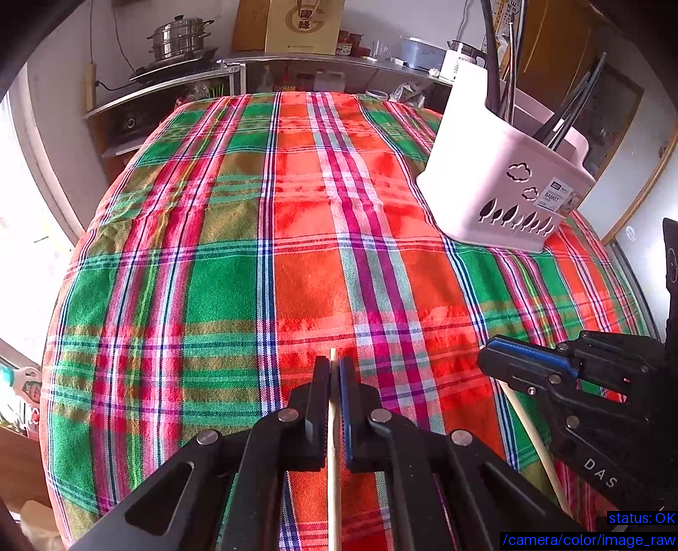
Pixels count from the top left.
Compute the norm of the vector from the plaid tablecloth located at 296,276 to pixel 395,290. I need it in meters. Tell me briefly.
It's about 0.062 metres.

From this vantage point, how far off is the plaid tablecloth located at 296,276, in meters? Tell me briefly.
It's about 0.154 metres away.

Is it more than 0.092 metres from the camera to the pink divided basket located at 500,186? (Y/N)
Y

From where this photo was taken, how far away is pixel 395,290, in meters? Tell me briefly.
Looks like 0.159 metres.

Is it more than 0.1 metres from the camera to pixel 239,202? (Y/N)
Y

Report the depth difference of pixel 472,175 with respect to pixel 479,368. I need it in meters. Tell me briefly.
Roughly 0.028 metres farther from the camera.

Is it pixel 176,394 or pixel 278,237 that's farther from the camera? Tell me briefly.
Pixel 278,237 is further away.

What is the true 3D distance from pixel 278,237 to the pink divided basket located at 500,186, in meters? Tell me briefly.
Close to 0.167 metres.

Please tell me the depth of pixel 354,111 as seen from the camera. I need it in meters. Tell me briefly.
The camera is 0.330 metres from pixel 354,111.

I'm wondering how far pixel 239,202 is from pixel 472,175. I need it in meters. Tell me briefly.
Looks like 0.177 metres.

